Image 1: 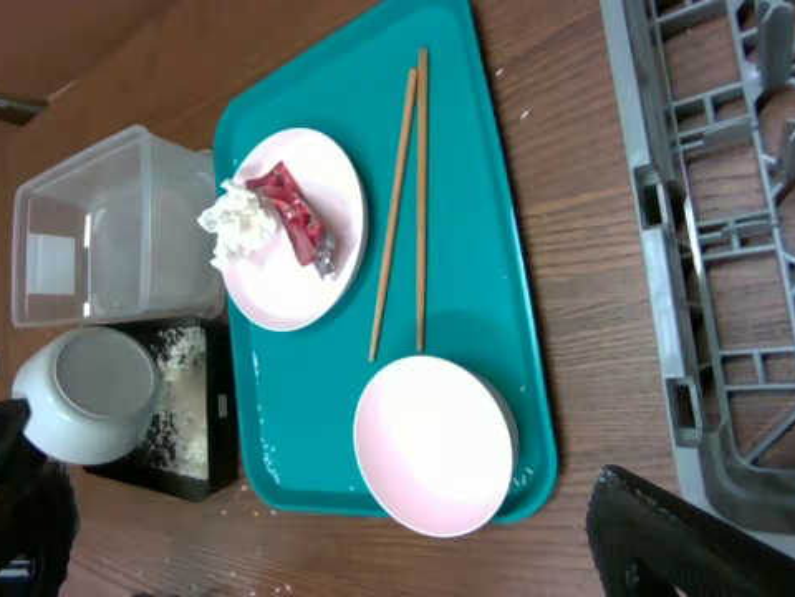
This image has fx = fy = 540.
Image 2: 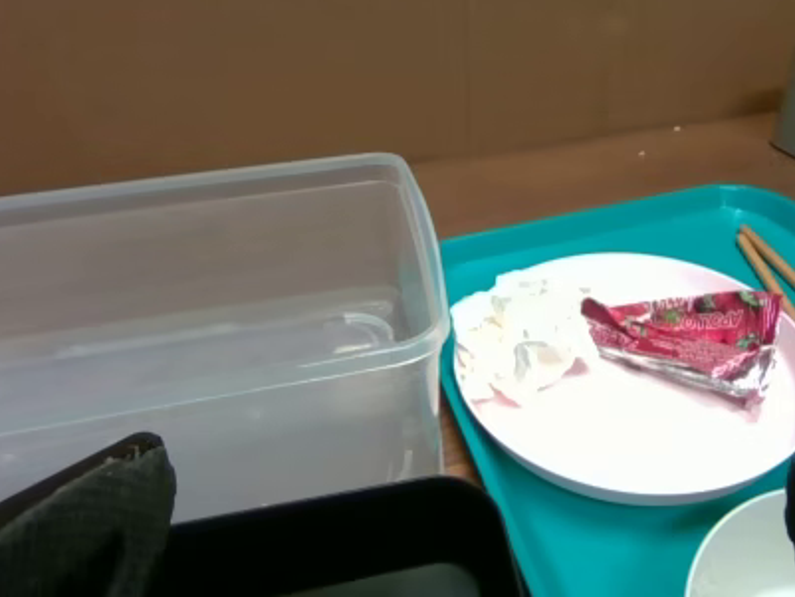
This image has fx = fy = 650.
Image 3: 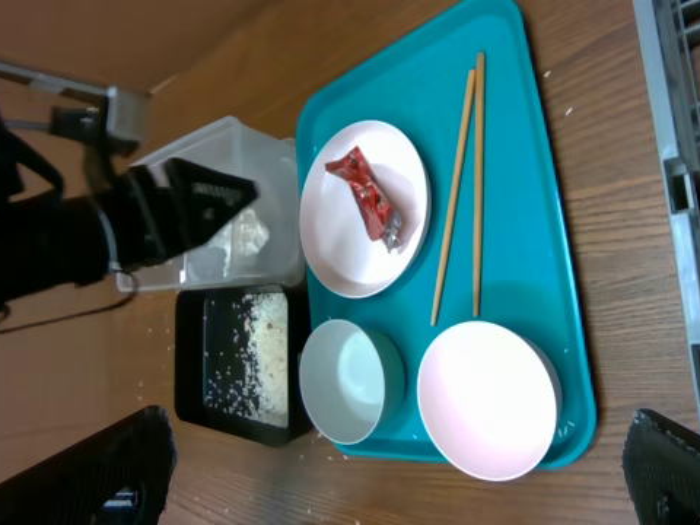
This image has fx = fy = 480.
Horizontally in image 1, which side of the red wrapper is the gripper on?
right

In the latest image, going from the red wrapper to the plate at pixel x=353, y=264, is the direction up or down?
down

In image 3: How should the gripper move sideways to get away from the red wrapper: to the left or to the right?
right

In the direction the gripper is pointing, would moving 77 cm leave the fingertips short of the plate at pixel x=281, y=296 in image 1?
no

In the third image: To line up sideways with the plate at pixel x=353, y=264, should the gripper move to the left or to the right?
left

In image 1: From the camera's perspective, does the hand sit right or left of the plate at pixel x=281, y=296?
right

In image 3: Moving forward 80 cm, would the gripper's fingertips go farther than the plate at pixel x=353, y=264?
yes

